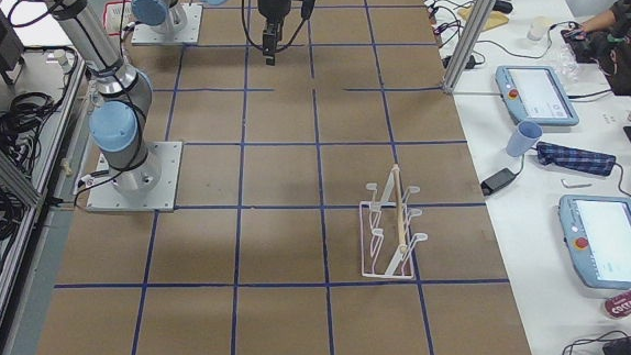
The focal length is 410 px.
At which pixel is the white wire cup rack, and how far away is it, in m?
(387, 242), 1.118 m
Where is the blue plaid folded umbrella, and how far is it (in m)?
(593, 163), 1.305 m
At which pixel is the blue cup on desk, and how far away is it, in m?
(528, 133), 1.312 m
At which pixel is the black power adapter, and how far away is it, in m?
(506, 176), 1.299 m
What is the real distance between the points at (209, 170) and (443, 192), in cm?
70.6
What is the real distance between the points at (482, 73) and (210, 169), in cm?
112.3
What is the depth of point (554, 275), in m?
1.149
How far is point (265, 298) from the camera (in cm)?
104.4
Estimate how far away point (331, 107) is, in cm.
137.7
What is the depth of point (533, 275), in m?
1.151
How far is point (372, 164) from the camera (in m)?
1.255
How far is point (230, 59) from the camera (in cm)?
150.0
